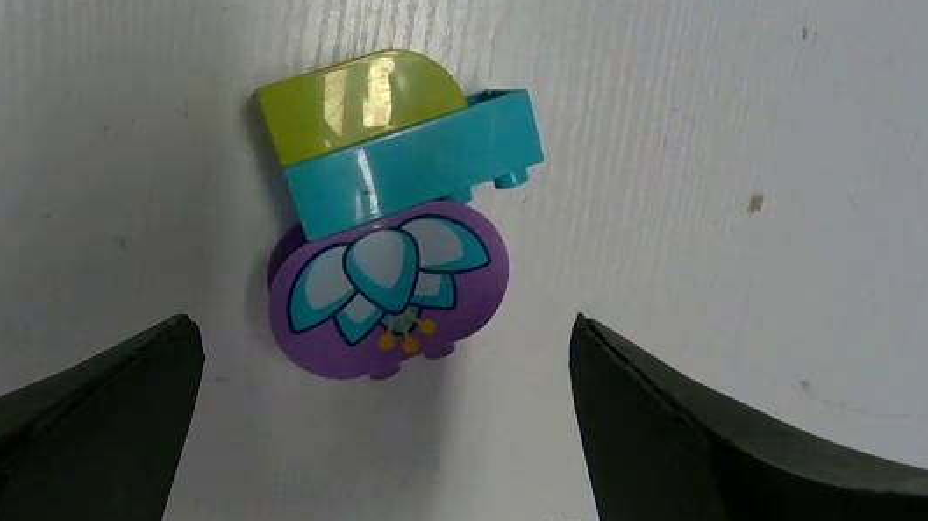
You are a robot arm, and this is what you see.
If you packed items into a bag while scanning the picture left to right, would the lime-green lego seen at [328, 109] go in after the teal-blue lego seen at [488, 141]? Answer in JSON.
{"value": "no"}

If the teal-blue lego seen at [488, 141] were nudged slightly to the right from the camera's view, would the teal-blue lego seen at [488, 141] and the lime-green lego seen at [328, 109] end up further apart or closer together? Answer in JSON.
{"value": "further apart"}

